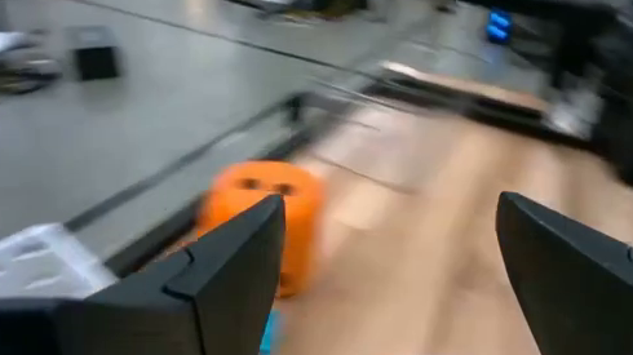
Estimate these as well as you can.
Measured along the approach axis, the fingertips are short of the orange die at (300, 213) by 176 mm.
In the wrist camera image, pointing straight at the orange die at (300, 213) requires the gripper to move down.
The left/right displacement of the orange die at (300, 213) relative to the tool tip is 52 mm left.
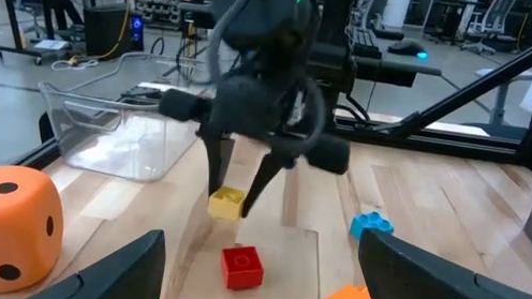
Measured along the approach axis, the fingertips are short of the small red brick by 163 mm.
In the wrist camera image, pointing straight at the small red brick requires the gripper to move down.
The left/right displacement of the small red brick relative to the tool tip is 4 mm left.
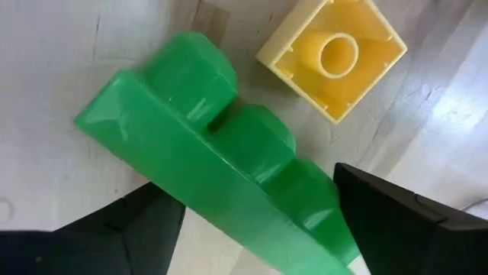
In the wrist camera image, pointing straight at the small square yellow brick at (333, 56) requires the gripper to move up.
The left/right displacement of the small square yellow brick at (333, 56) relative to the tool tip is 17 mm right.
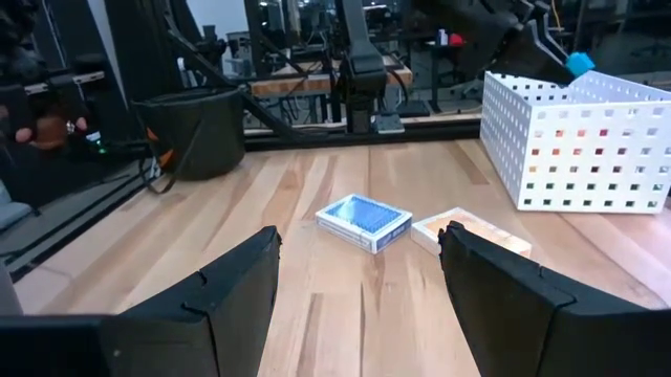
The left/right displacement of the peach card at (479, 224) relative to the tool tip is 136 mm right.
